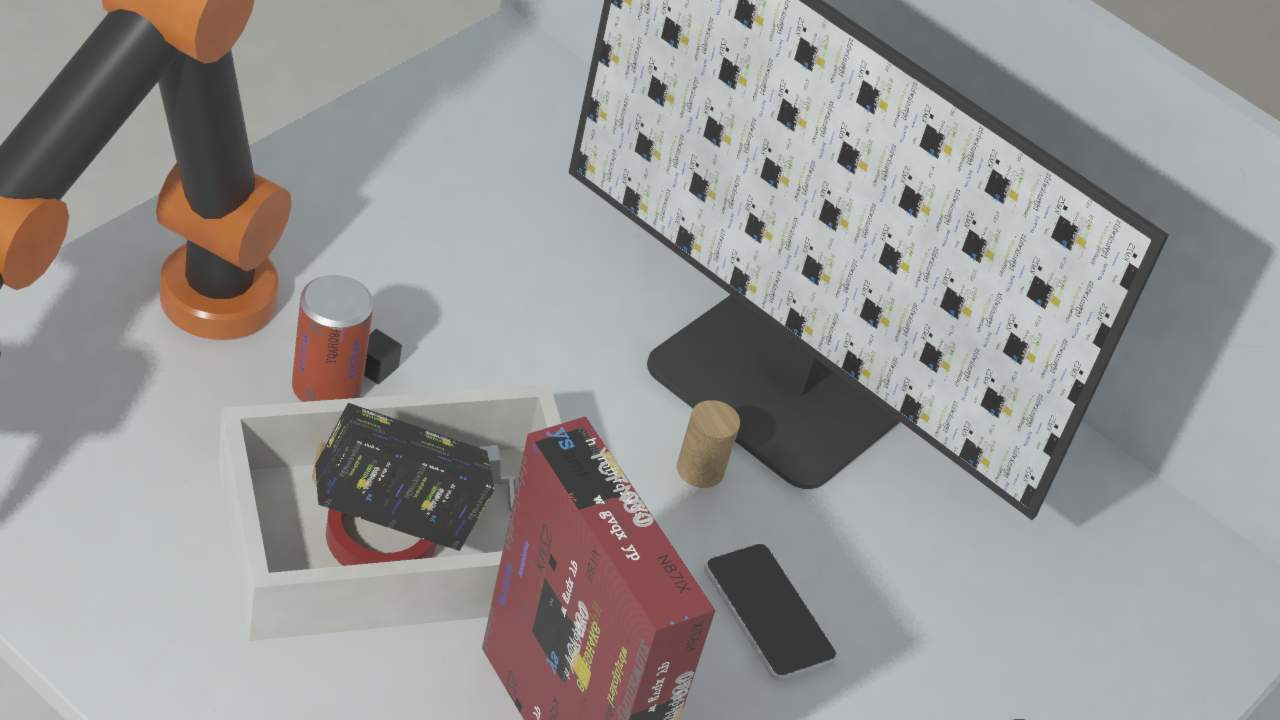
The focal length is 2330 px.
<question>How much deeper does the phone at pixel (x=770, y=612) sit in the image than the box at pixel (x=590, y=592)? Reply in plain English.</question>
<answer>Taking the box at pixel (x=590, y=592) as the reference, the phone at pixel (x=770, y=612) is farther away by 0.30 m.</answer>
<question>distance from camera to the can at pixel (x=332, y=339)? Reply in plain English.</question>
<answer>Seen from the camera, the can at pixel (x=332, y=339) lies at a depth of 2.10 m.</answer>
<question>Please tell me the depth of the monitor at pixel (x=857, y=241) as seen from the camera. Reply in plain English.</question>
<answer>The depth at the monitor at pixel (x=857, y=241) is 2.12 m.</answer>
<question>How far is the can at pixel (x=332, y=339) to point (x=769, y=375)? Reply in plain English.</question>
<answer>Point (x=769, y=375) lies at a distance from the can at pixel (x=332, y=339) of about 0.45 m.</answer>
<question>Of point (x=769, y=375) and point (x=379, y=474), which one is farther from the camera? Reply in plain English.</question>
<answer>Comparing how far point (x=379, y=474) and point (x=769, y=375) are from the camera, the farther is point (x=769, y=375).</answer>
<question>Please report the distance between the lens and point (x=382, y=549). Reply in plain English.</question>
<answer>The camera sees point (x=382, y=549) at a depth of 2.08 m.</answer>
